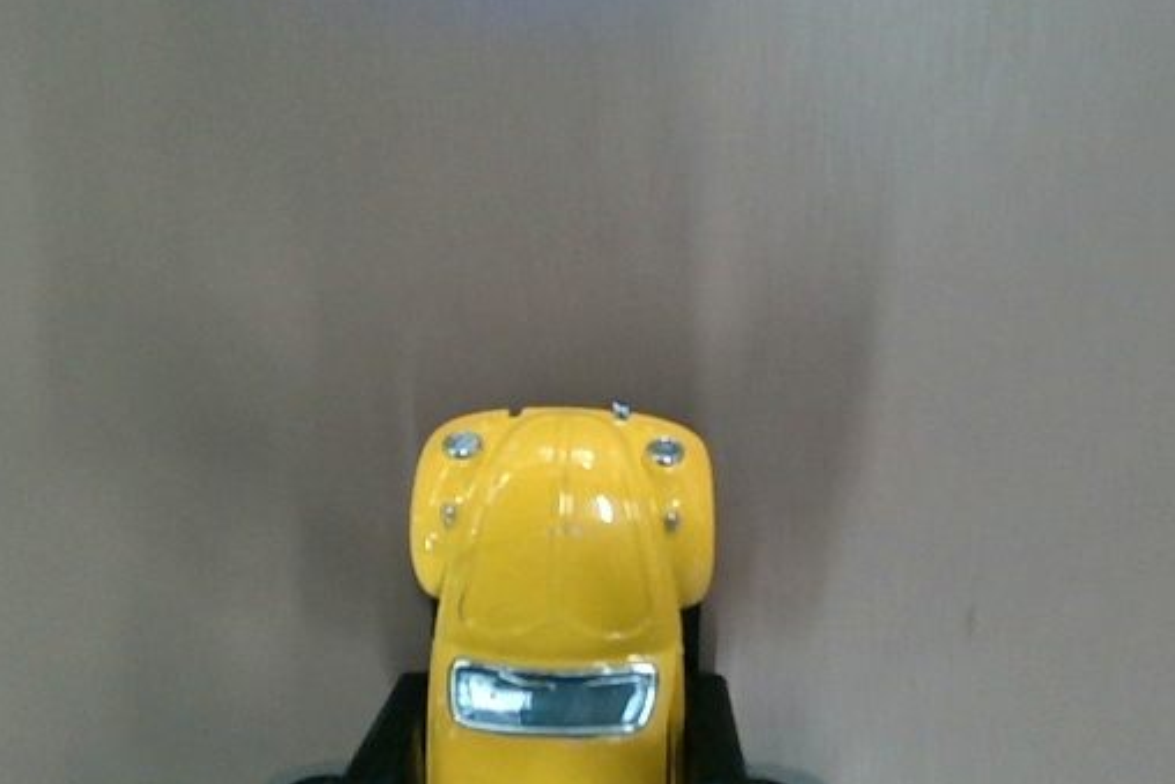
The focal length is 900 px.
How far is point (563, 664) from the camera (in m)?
0.12
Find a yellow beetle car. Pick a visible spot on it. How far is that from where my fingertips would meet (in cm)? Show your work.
Where the fingertips would meet: pixel (566, 724), depth ≈ 16.4 cm
Yellow beetle car: pixel (560, 521), depth ≈ 12.8 cm
Forward = object depth - fingertip depth = 12.8 - 16.4 = -3.6 cm
Right of the fingertips ≈ 0.2 cm
Down from the fingertips ≈ -4.2 cm
Distance = sqrt(forward^2 + right^2 + down^2) = sqrt((-3.6)^2 + 0.2^2 + (-4.2)^2) = 5.5 cm
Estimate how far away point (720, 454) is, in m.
0.15
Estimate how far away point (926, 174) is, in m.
0.14
